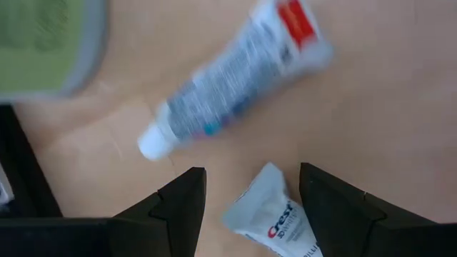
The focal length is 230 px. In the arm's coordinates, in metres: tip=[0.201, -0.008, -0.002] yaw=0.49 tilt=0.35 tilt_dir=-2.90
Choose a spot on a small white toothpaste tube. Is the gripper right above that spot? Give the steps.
Small white toothpaste tube: pixel (275, 221)
Going straight down, the gripper lands at: (258, 160)
Error right in the image ≈ 0.014 m
Error up in the image ≈ -0.019 m
Image right, in the arm's axes = (cos(yaw), sin(yaw)) = (cos(0.49), sin(0.49)) = (0.882, 0.471)
Image up, in the arm's axes = (-sin(yaw), cos(yaw)) = (-0.471, 0.882)
Move = error right · image right + error up · image up = 0.014 · (0.882, 0.471) + (-0.019) · (-0.471, 0.882) = (0.021, -0.010) m
Target = tip + move = (0.201, -0.008) + (0.021, -0.010) = (0.222, -0.018) m
Distance to move = √(0.021² + (-0.010)²) = 0.023 m
Lined up (within 0.02 m)? 0.023 ≥ 0.02, so no
